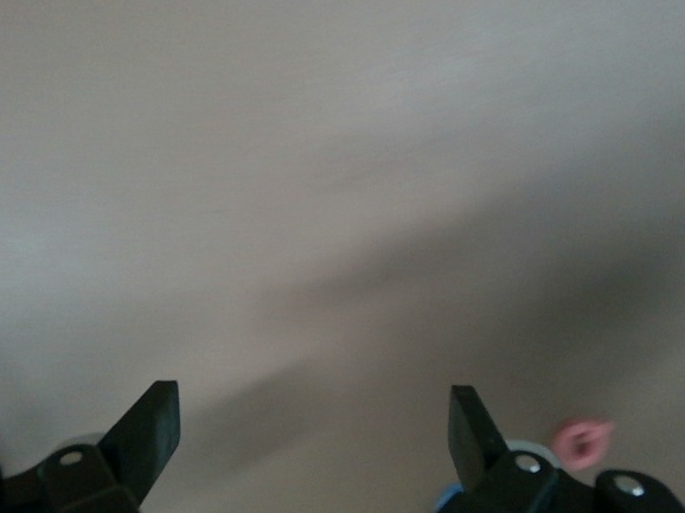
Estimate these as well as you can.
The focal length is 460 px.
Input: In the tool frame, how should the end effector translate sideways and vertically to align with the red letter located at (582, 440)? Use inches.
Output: The gripper should go 6.7 inches to the right and 3.5 inches down.
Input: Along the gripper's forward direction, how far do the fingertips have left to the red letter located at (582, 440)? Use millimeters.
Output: Something like 134 millimeters.
